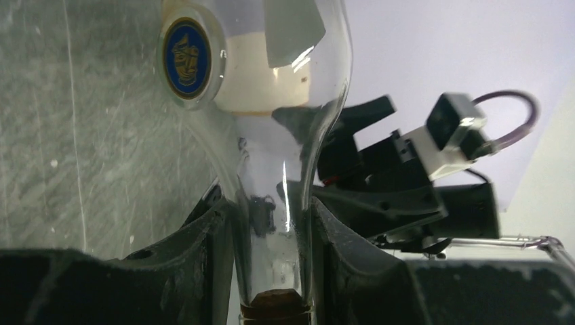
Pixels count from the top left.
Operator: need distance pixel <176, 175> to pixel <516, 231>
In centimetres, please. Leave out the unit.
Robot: 112.8
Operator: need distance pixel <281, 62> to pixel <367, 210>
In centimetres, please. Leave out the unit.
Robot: 16.4
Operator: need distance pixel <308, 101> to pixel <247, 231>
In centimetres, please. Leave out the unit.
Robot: 5.3
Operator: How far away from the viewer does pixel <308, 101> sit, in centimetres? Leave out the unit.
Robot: 9.8
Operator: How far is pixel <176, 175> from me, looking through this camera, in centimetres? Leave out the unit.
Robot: 53.5
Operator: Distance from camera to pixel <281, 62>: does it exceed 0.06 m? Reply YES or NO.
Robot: YES
